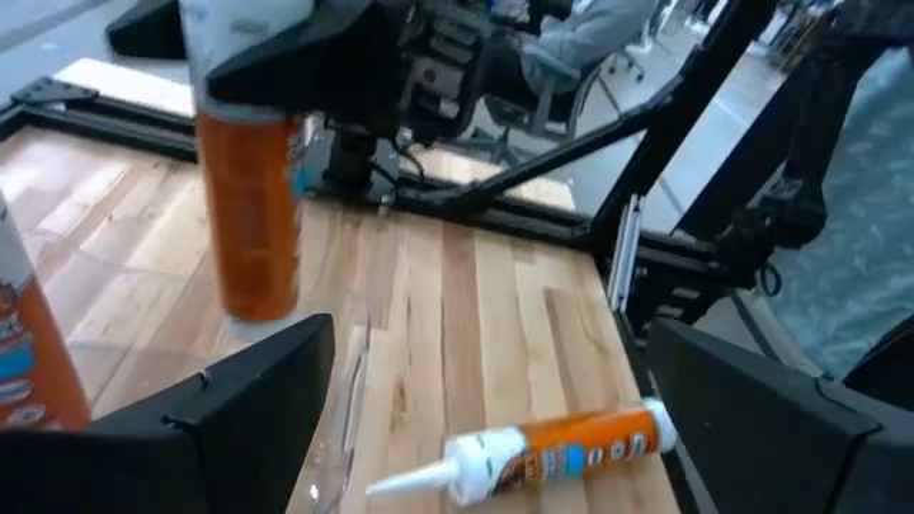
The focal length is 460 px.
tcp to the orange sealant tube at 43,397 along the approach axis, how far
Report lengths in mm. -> The approach depth from the fingertips to the orange sealant tube at 43,397 is about 116 mm.
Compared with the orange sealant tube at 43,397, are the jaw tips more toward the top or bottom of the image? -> The jaw tips are closer to the top edge than the orange sealant tube at 43,397.
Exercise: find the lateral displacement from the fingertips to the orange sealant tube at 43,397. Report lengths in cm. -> Laterally, the orange sealant tube at 43,397 lies away from the gripper tips by 24.3 cm to the left.
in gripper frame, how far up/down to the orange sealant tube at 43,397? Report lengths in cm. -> In the gripper's own frame, the vertical correction needed to align with the orange sealant tube at 43,397 is 10.3 cm down.
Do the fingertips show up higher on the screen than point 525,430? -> Yes.
